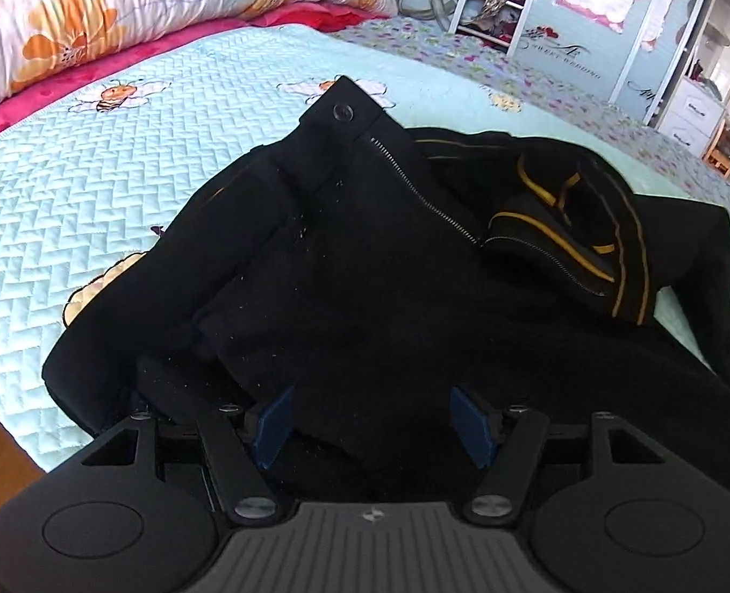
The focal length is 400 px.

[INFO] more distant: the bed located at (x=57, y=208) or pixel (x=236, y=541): bed located at (x=57, y=208)
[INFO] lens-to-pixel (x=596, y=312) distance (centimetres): 28.2
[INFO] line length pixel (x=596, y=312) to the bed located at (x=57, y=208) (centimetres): 46.0
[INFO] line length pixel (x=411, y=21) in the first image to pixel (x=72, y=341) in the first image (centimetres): 160.5
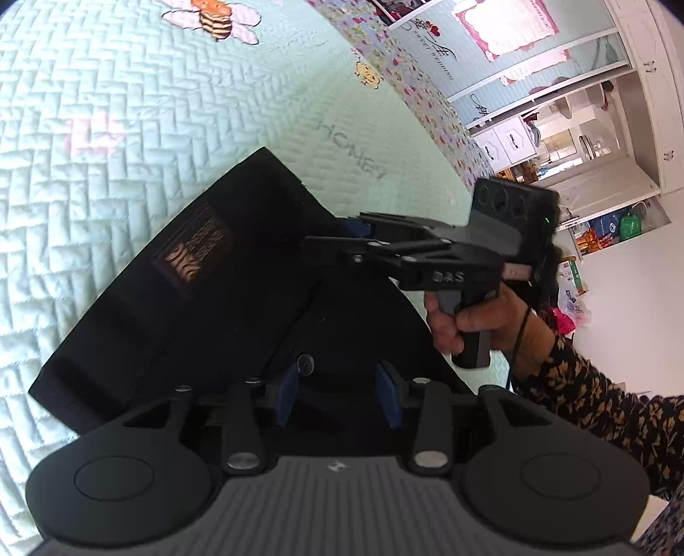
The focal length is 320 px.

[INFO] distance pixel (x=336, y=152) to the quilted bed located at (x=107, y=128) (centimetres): 27.5
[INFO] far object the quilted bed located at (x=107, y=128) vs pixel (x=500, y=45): pixel (x=500, y=45)
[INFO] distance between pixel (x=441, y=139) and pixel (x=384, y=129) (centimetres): 42.4
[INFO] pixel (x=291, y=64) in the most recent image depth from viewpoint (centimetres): 36.4
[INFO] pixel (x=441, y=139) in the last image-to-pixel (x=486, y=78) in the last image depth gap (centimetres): 85.4
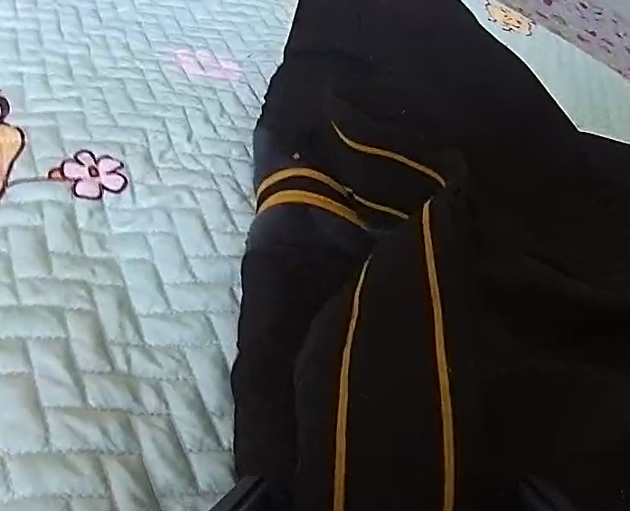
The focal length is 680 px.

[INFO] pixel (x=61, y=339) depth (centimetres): 20.6
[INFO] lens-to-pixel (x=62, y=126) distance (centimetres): 29.6
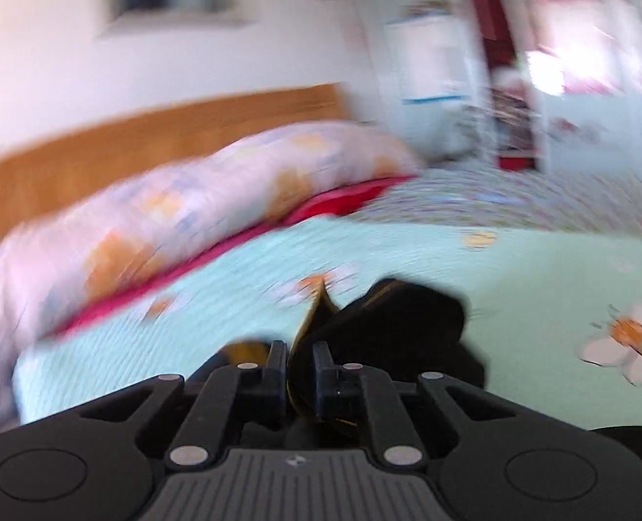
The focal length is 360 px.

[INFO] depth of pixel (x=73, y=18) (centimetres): 94.5
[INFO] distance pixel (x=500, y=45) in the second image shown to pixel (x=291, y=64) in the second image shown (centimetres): 207.7
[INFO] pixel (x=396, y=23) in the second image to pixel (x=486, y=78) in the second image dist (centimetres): 73.5
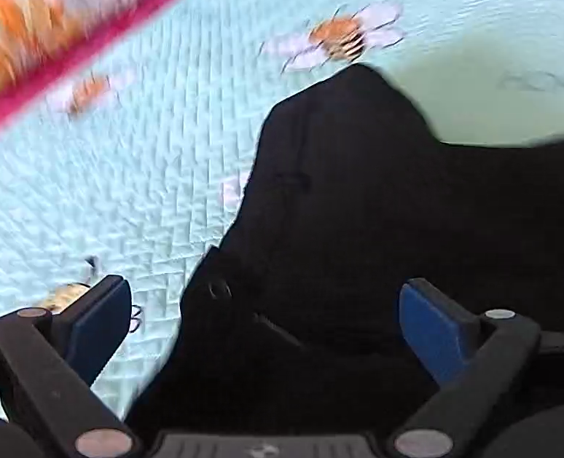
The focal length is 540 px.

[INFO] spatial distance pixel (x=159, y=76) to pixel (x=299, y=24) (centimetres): 19.6
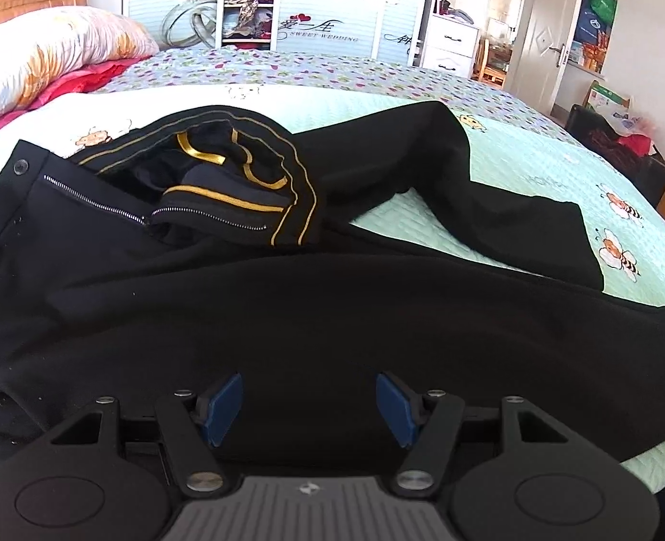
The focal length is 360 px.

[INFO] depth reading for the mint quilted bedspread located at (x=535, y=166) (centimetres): 66.4
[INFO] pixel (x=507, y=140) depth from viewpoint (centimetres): 77.1
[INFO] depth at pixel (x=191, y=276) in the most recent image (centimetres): 26.6
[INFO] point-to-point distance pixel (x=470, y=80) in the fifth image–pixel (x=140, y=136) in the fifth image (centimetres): 35.5
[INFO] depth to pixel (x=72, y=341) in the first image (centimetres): 14.6
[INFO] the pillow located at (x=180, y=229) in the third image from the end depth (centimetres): 83.1
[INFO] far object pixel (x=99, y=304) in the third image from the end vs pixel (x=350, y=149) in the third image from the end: pixel (x=350, y=149) in the third image from the end
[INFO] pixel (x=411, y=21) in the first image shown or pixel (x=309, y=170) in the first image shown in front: pixel (x=309, y=170) in the first image shown
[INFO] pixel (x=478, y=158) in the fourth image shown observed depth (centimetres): 228.0
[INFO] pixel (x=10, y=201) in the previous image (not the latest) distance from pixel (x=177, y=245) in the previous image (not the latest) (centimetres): 24.5
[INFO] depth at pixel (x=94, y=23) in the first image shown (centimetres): 35.0
